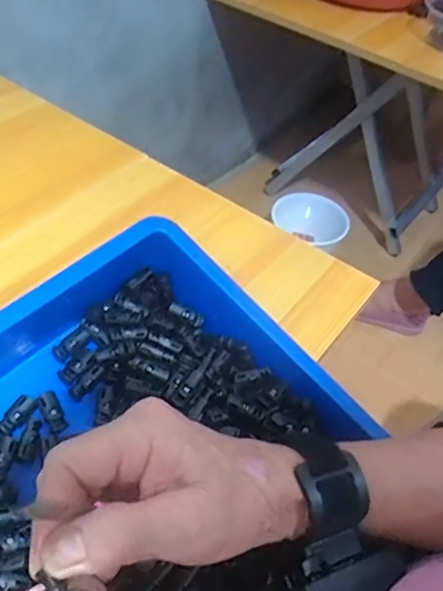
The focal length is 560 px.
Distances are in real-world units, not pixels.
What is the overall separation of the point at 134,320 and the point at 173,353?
3.7 centimetres

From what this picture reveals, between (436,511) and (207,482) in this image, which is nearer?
(207,482)

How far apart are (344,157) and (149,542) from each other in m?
1.279

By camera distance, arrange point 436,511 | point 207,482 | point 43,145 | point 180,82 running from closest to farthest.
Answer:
point 207,482 → point 436,511 → point 43,145 → point 180,82

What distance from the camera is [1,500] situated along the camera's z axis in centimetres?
33.0

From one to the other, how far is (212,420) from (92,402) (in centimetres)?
8.2

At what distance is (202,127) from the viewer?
130.4 cm

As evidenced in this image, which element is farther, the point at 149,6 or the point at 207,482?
the point at 149,6

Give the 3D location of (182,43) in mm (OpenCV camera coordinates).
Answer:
(-77, -491, 1092)

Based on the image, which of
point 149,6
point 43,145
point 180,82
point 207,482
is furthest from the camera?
point 180,82

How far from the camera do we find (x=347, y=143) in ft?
4.364

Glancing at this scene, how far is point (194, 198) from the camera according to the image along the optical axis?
616 mm

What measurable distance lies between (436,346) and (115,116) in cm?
79.9

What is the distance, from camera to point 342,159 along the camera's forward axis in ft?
4.604

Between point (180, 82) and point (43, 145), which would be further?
point (180, 82)

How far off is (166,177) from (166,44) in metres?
0.555

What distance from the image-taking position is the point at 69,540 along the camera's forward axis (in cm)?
23.8

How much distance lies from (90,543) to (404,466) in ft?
0.575

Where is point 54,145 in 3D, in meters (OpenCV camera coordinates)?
(-0.193, -0.174, 0.647)

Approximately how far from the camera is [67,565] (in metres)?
0.235

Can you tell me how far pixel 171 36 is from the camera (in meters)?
1.054

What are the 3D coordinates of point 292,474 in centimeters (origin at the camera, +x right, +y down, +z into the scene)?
(3.5, 8.8, 27.9)

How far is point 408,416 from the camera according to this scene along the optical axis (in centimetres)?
107.4
